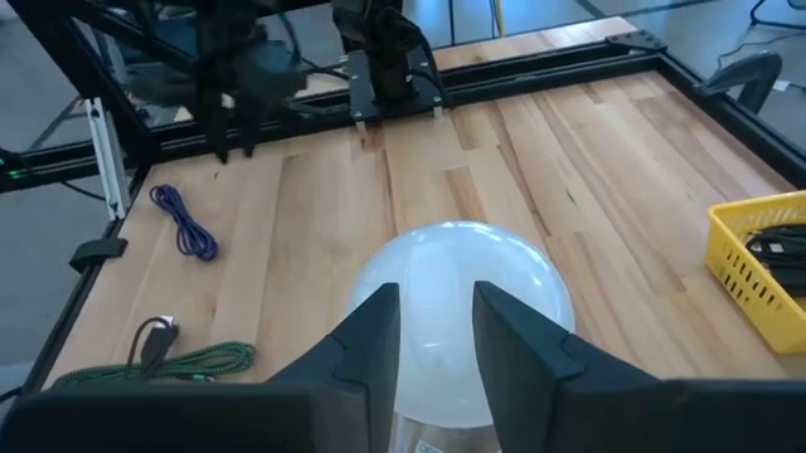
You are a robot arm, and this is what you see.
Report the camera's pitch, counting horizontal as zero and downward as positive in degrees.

About 47 degrees.

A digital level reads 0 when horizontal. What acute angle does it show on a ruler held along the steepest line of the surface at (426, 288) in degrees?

About 5 degrees.

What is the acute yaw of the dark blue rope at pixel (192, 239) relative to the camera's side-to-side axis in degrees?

About 48 degrees.

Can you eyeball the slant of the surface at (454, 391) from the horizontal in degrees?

About 37 degrees.

